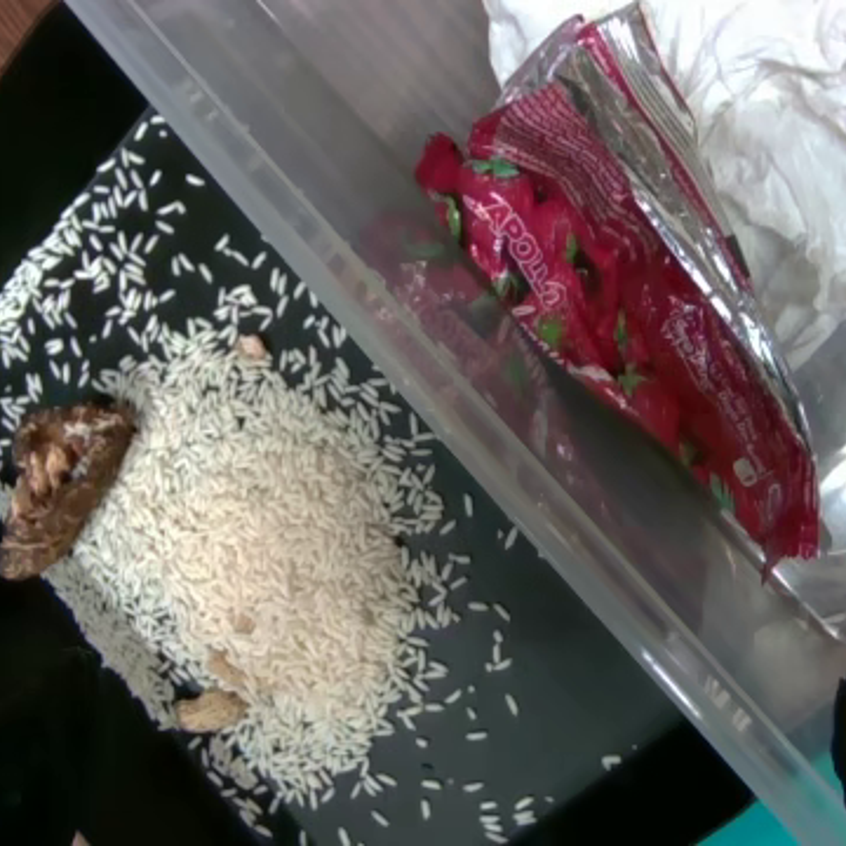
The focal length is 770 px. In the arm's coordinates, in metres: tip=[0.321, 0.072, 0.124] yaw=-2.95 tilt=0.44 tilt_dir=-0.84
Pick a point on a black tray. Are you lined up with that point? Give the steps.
Black tray: pixel (62, 106)
Going straight down, the gripper lands at: (577, 510)
Gap right in the image ≈ -0.153 m
Gap up in the image ≈ 0.116 m
Image right, in the arm's axes = (cos(yaw), sin(yaw)) = (cos(-2.95), sin(-2.95)) = (-0.982, -0.190)
Image up, in the arm's axes = (-sin(yaw), cos(yaw)) = (0.190, -0.982)
Move = gap right · image right + gap up · image up = -0.153 · (-0.982, -0.190) + 0.116 · (0.190, -0.982) = (0.172, -0.085) m
New position = tip + move = (0.321, 0.072) + (0.172, -0.085) = (0.493, -0.013) m
Distance to move = √(0.172² + (-0.085)²) = 0.192 m
Lined up (within 0.02 m)? 0.192 ≥ 0.02, so no
